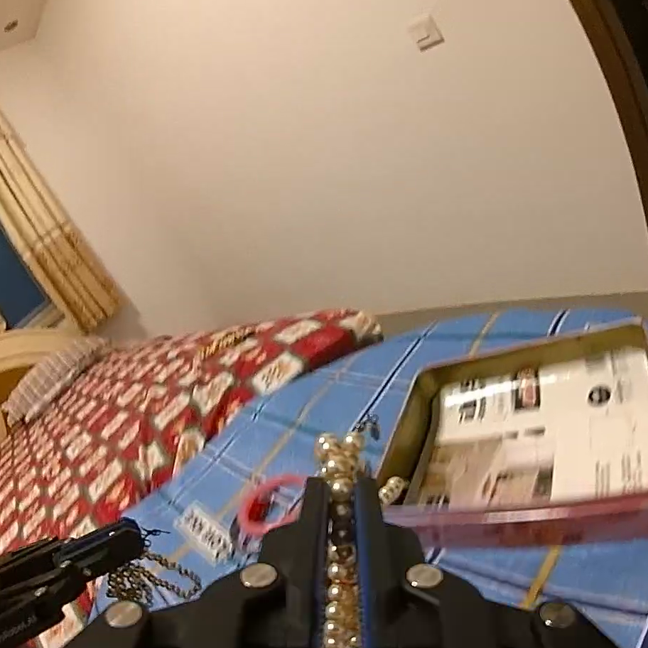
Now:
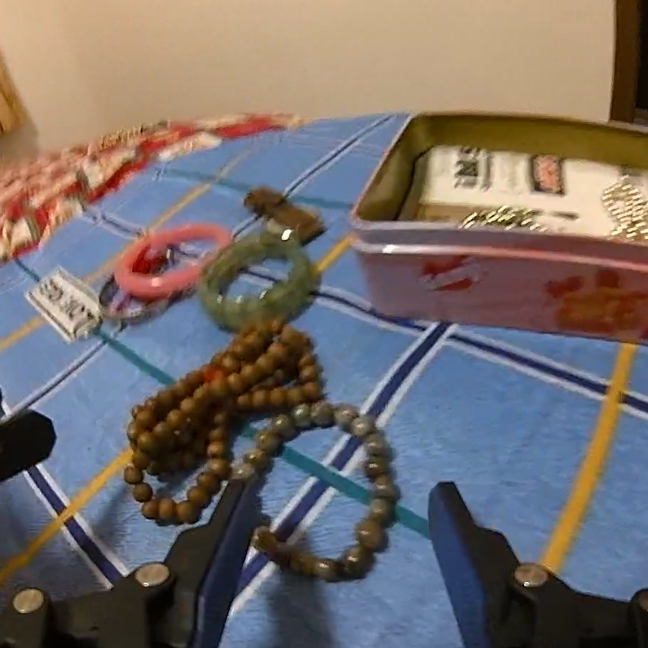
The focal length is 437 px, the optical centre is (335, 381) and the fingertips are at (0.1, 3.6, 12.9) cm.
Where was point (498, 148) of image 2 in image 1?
[488, 375]
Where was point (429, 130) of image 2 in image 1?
[434, 376]
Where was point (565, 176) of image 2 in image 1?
[540, 385]
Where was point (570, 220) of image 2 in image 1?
[539, 436]
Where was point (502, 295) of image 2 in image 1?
[463, 537]
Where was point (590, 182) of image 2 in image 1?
[559, 386]
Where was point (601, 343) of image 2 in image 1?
[536, 551]
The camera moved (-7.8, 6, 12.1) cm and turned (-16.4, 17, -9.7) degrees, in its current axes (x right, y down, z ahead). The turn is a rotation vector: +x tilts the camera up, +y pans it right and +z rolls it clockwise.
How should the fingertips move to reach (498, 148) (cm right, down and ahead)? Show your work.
Match in image 1: (488, 375)
Lens distortion: too large to triangulate
Estimated depth ~ 24.6 cm
Right of the camera ~ 10.9 cm
Down from the camera ~ -15.5 cm
Offset = (right, down, depth) - fingertips = (10.9, -15.5, 24.6) - (0.1, 3.6, 12.9) = (10.8, -19.1, 11.7) cm
Is that point where the fingertips would close? no
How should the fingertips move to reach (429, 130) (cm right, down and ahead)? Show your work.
Match in image 1: (434, 376)
Lens distortion: too large to triangulate
Estimated depth ~ 24.9 cm
Right of the camera ~ 6.2 cm
Down from the camera ~ -16.6 cm
Offset = (right, down, depth) - fingertips = (6.2, -16.6, 24.9) - (0.1, 3.6, 12.9) = (6.1, -20.2, 12.0) cm
Is that point where the fingertips would close? no
